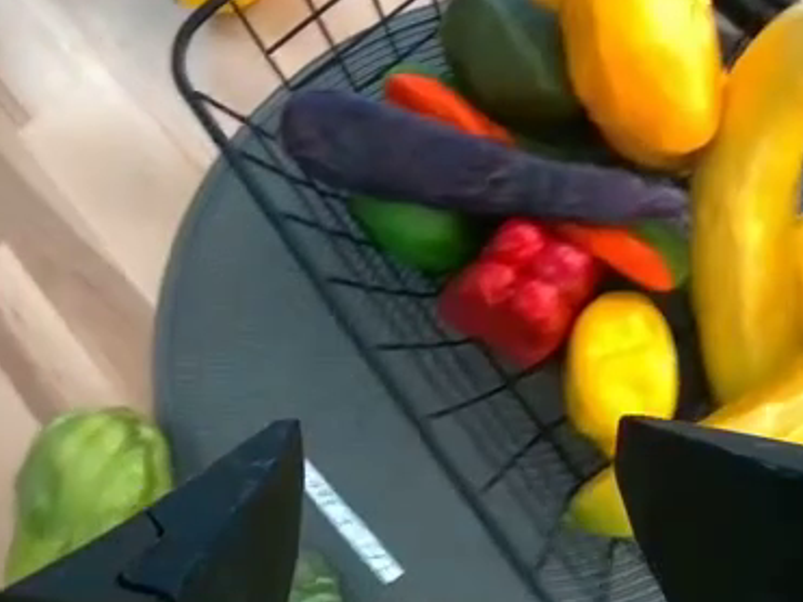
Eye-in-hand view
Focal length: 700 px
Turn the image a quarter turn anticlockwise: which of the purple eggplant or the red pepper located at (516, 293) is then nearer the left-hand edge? the purple eggplant
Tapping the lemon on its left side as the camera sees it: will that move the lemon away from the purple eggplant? yes
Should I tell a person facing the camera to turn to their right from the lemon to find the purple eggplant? yes
